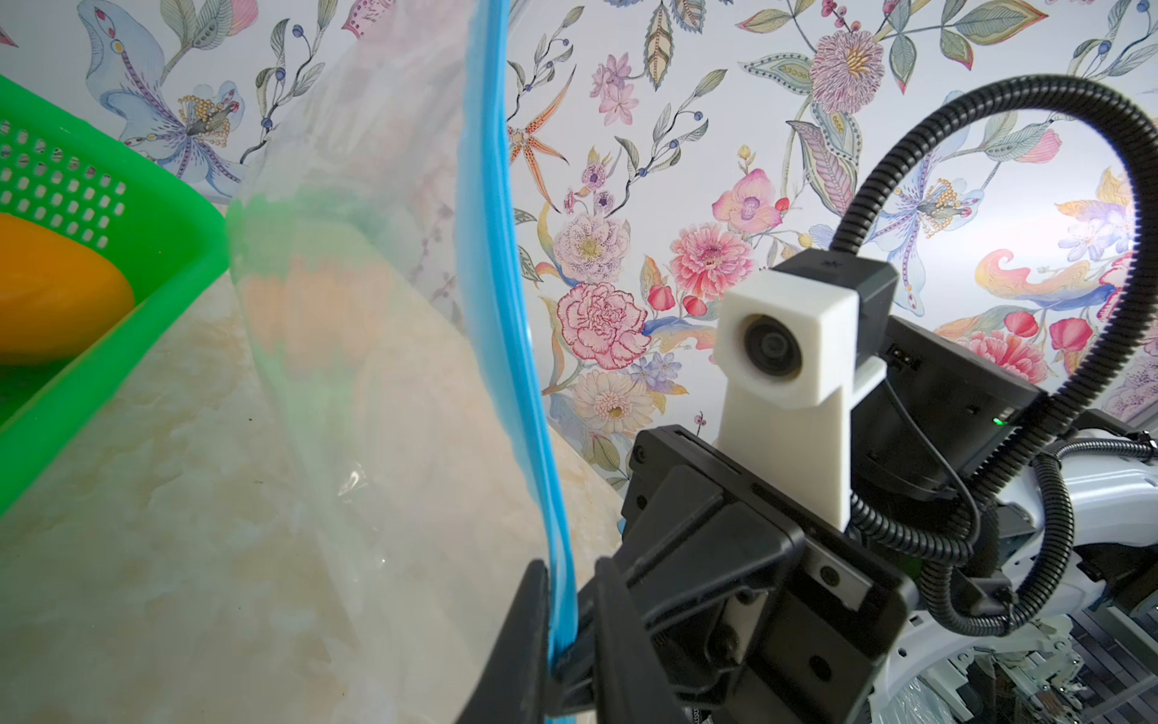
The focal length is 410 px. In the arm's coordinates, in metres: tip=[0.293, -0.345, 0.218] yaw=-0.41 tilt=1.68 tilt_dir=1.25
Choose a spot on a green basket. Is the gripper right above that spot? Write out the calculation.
Green basket: at (102, 187)
Going straight down, the gripper lands at: (573, 582)
Gap right in the picture ~ -0.289 m
Gap up in the picture ~ 0.205 m
Picture right, in the arm's axes = (cos(yaw), sin(yaw)) = (cos(-0.41), sin(-0.41)) = (0.917, -0.399)
Picture up, in the arm's axes = (-sin(yaw), cos(yaw)) = (0.399, 0.917)
Move = gap right * picture right + gap up * picture up = -0.289 * (0.917, -0.399) + 0.205 * (0.399, 0.917) = (-0.183, 0.303) m
Goal = tip + move = (0.293, -0.345) + (-0.183, 0.303) = (0.110, -0.042) m
Distance to move = sqrt((-0.183)**2 + 0.303**2) = 0.354 m
Lined up (within 0.02 m)? 0.354 >= 0.02, so no
